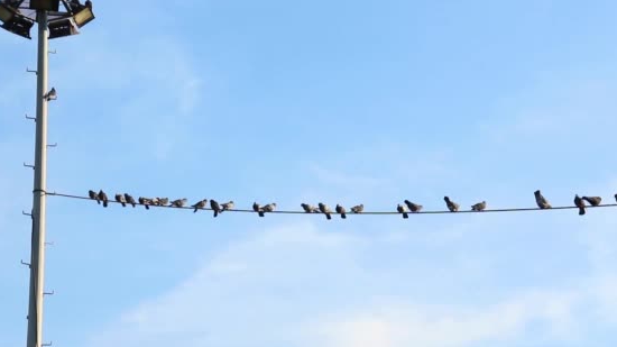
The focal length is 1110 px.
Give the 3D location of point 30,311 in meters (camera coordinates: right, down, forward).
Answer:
(-4.26, 2.12, 17.12)

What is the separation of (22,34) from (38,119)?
2.45 metres

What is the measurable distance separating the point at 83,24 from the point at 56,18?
0.52 metres

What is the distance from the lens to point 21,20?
19.7 m

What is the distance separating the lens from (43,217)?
17.7 metres

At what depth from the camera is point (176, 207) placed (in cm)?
2323

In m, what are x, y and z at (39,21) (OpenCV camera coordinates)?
(-4.64, -2.61, 19.24)

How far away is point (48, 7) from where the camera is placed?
19180 mm

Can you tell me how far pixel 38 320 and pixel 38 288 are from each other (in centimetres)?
50

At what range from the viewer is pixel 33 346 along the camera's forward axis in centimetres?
1677

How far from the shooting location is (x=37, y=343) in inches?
662

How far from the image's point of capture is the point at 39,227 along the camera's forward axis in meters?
17.5

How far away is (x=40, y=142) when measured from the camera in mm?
18008

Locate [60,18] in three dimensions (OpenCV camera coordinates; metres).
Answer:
(-4.39, -2.73, 19.68)

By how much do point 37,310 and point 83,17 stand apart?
5628mm

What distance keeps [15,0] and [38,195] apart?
152 inches

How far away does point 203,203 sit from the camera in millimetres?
27259
